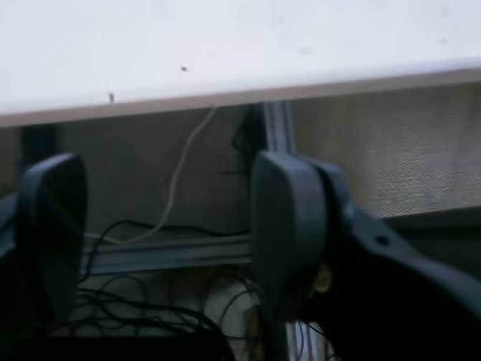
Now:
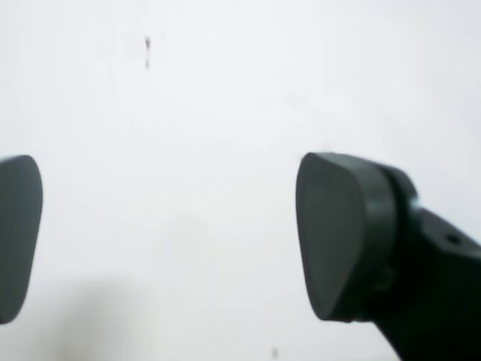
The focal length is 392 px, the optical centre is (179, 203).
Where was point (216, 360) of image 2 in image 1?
[127, 82]
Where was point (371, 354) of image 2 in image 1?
[267, 75]
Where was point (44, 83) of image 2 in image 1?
out of view
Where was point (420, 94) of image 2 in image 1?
out of view
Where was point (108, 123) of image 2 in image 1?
out of view
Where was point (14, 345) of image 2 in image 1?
out of view
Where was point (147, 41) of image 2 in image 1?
out of view
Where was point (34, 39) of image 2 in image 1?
out of view
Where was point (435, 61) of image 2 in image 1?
out of view
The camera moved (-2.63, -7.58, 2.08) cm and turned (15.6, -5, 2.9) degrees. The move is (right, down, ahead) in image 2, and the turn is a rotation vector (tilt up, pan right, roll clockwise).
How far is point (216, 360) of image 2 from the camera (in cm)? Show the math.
In image 1: (127, 82)
Lens distortion: small
With the camera's turn undone = (127, 82) rotated by (-15.6, 5, -2.9) degrees = (160, 195)
Shift in y = 195 - 360 = -165 px
Pixels from centre = 195 - 203 = -8 px
Depth = (focal length * move down - pixels from centre * move ahead) / shift = (392 * (-7.58) - (-8) * 2.08) / (-165) = (-2971.36 - (-16.64)) / (-165) = -2954.72 / (-165) = 17.9 cm
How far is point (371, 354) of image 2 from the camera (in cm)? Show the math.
In image 1: (267, 75)
Lens distortion: small
With the camera's turn undone = (267, 75) rotated by (-15.6, 5, -2.9) degrees = (295, 180)
Shift in y = 180 - 354 = -174 px
Pixels from centre = 180 - 203 = -23 px
Depth = (focal length * move down - pixels from centre * move ahead) / shift = (392 * (-7.58) - (-23) * 2.08) / (-174) = (-2971.36 - (-47.84)) / (-174) = -2923.52 / (-174) = 16.8 cm
